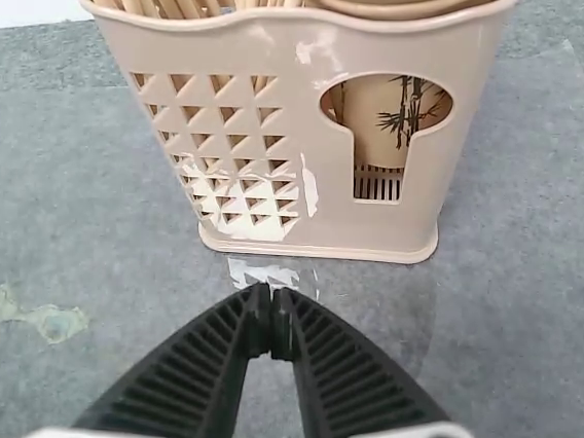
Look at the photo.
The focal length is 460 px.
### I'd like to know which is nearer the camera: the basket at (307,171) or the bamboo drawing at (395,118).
The bamboo drawing

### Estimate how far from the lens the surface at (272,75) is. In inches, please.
6.3 in

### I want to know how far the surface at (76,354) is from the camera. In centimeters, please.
25.3 cm

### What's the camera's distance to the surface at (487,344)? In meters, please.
0.233 m

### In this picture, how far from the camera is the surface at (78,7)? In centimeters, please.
43.8 cm

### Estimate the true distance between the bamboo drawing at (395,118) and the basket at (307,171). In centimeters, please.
4.6 cm

